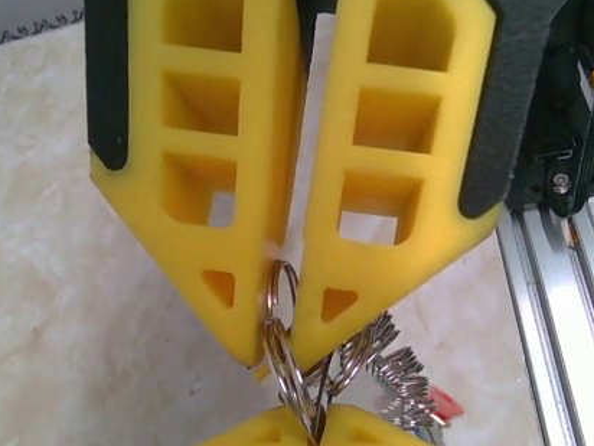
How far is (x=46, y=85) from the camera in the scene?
61.9 centimetres

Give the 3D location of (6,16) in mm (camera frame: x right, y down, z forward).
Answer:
(-375, -266, 739)

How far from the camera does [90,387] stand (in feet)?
1.354

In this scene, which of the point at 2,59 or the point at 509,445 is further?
the point at 2,59

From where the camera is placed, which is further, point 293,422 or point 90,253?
point 90,253

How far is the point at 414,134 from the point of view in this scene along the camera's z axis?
0.276 ft

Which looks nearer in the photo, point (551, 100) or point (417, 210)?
point (417, 210)

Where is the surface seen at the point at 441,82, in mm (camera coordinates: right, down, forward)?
(19, -18, 73)

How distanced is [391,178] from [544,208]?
34.3 centimetres

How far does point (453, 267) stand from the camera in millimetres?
378

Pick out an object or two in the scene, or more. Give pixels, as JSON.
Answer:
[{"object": "keyring", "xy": [284, 357]}]

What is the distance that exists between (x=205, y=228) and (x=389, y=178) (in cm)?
2.7

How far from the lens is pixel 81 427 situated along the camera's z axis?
398mm

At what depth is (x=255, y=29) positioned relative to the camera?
74mm

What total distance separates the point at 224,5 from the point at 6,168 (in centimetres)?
56.1

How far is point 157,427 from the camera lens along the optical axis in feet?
1.253

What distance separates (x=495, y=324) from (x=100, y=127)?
320mm

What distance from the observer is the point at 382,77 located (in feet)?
0.239
